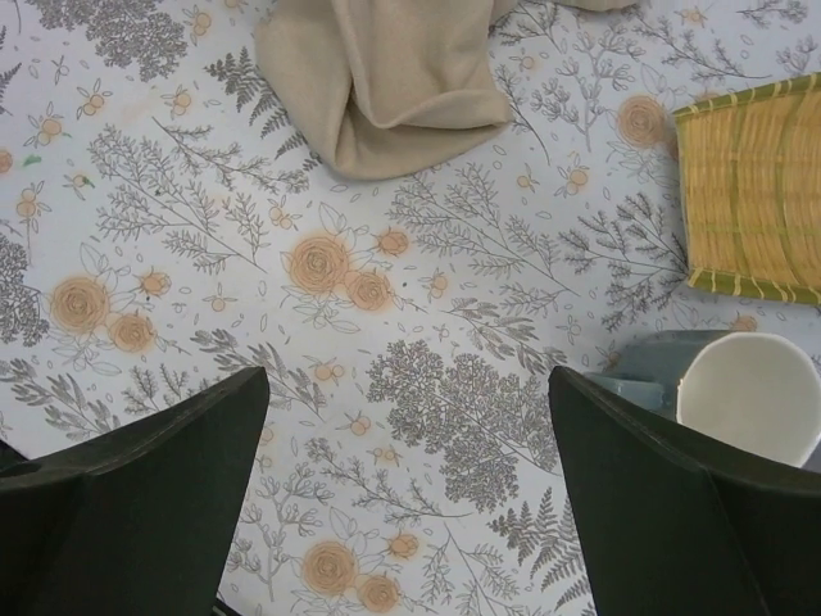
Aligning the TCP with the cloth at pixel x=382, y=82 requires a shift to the left.
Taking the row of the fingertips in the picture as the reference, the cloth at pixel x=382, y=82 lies above it.
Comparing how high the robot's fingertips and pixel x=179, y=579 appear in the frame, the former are higher.
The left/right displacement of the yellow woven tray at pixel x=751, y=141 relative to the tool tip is 24.7 cm to the right.
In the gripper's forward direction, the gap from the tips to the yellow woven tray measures 24.7 cm.
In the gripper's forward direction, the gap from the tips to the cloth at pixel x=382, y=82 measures 26.1 cm.
